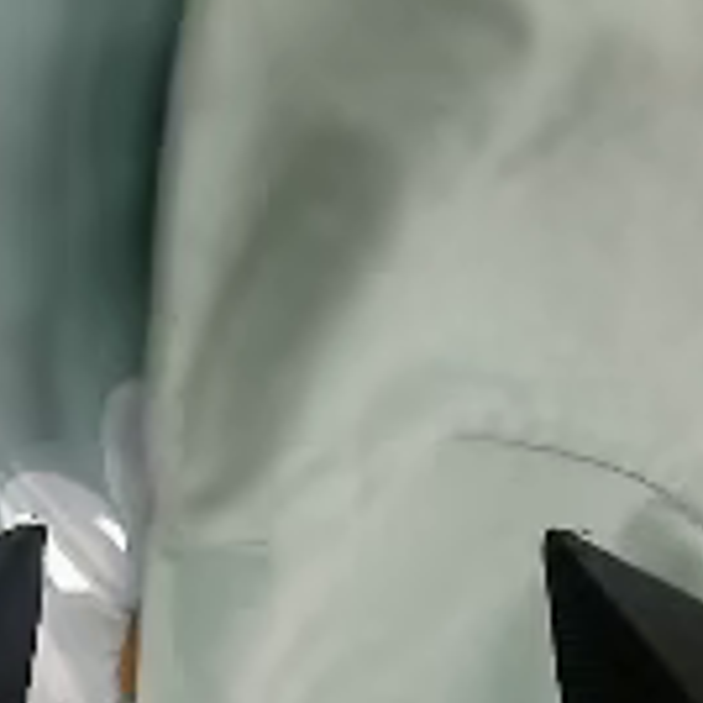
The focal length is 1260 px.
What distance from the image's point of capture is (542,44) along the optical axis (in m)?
0.21

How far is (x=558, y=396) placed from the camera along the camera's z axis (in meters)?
0.27

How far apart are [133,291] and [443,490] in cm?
10.0

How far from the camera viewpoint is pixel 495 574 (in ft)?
0.95

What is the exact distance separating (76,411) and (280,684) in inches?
3.67

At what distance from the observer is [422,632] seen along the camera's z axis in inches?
11.04

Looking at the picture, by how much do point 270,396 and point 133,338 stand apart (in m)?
0.03

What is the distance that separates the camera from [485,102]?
210 millimetres

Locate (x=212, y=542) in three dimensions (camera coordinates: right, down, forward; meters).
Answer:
(-0.024, 0.033, 0.215)

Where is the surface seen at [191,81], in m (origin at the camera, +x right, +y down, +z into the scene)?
(-0.021, -0.036, 0.170)

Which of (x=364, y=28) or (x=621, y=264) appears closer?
(x=364, y=28)

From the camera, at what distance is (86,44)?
157mm

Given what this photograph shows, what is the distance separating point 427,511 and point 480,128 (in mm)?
84

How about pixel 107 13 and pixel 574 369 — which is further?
pixel 574 369

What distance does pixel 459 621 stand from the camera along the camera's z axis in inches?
11.38

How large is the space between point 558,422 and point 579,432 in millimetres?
10

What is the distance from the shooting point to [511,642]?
1.028 ft

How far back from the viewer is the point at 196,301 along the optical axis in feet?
0.62

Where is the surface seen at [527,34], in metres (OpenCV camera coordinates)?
(0.029, -0.052, 0.209)

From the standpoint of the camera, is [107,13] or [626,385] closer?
[107,13]

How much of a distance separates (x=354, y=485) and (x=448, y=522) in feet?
0.12
